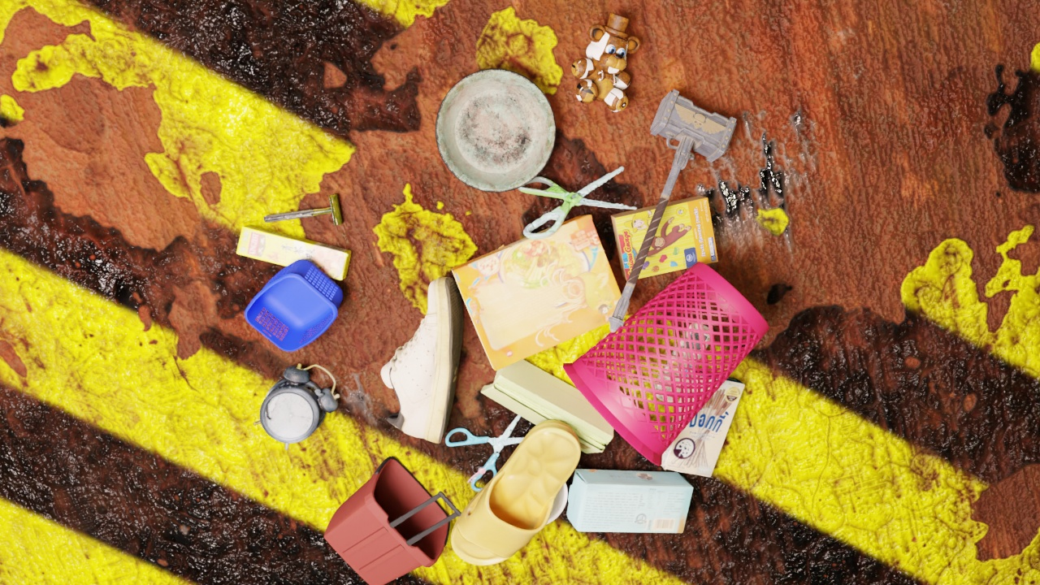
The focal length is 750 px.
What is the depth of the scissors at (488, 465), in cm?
109.7
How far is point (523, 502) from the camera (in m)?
0.99
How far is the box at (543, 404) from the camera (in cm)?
105.3
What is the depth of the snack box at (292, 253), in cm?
102.3
